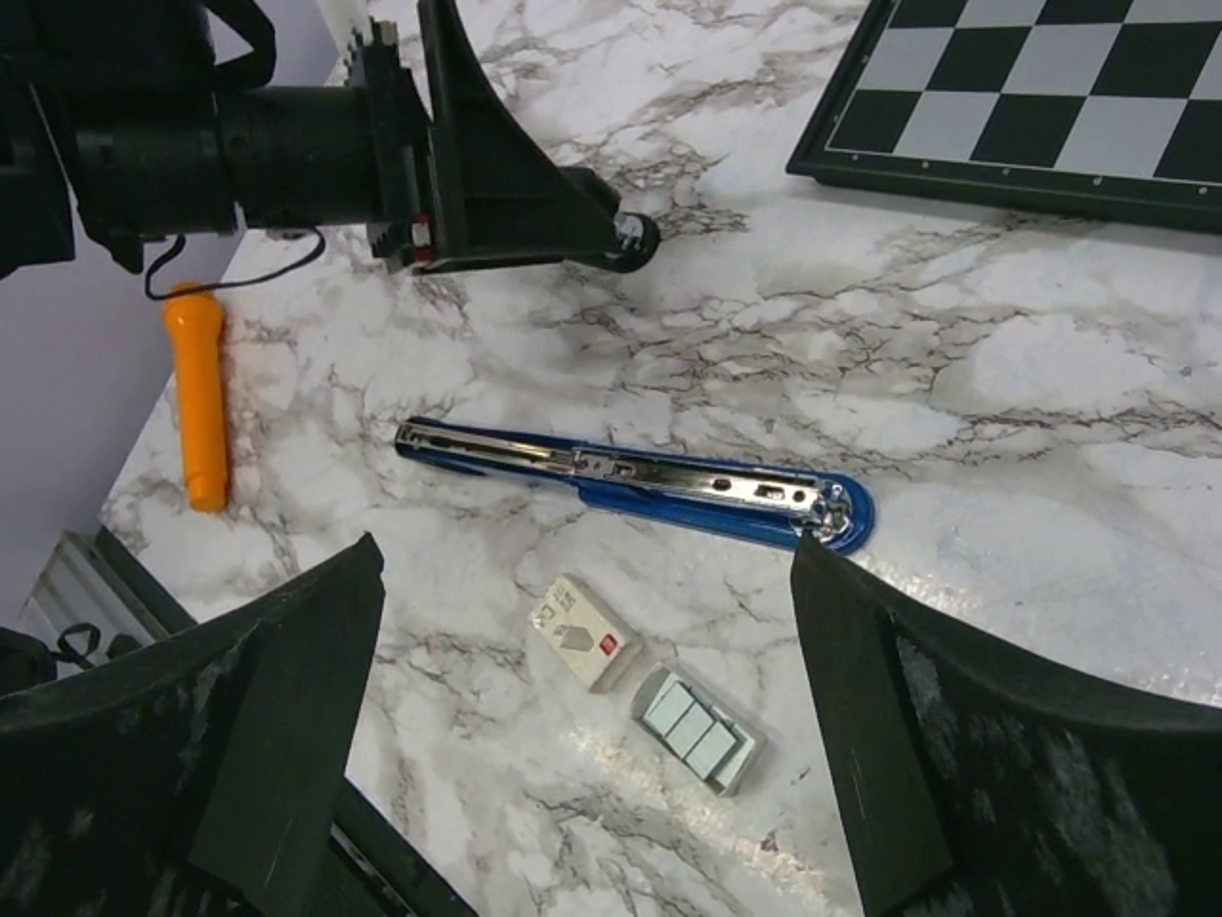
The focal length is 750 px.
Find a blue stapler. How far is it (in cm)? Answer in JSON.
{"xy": [760, 505], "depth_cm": 32.5}
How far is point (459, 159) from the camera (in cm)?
30.1
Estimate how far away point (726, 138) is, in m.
0.438
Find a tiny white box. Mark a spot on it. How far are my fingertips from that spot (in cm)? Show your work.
Where the fingertips would meet: at (585, 562), depth ≈ 14.9 cm
Tiny white box: at (587, 635), depth ≈ 36.0 cm
Ahead = object depth - fingertip depth = 36.0 - 14.9 = 21.1 cm
Right of the fingertips ≈ -0.8 cm
Down from the fingertips ≈ 6.3 cm
Distance = sqrt(ahead^2 + right^2 + down^2) = sqrt(21.1^2 + (-0.8)^2 + 6.3^2) = 22.0 cm
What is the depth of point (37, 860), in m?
0.062
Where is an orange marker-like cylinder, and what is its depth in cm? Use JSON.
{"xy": [193, 316], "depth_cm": 65.6}
